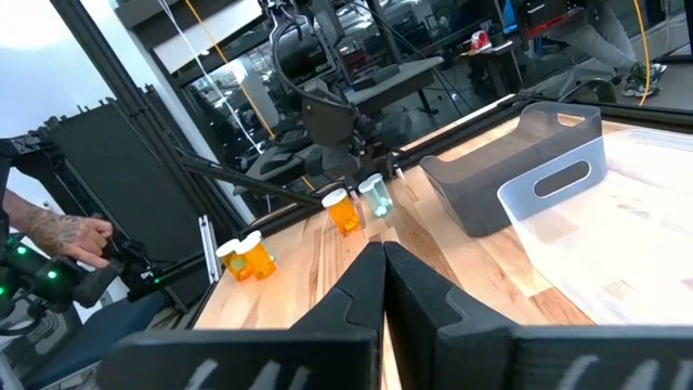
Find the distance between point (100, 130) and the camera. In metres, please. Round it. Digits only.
2.6
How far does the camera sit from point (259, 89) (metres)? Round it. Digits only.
3.5
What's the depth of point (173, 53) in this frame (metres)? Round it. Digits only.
3.3
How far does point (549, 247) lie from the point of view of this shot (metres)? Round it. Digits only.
0.3
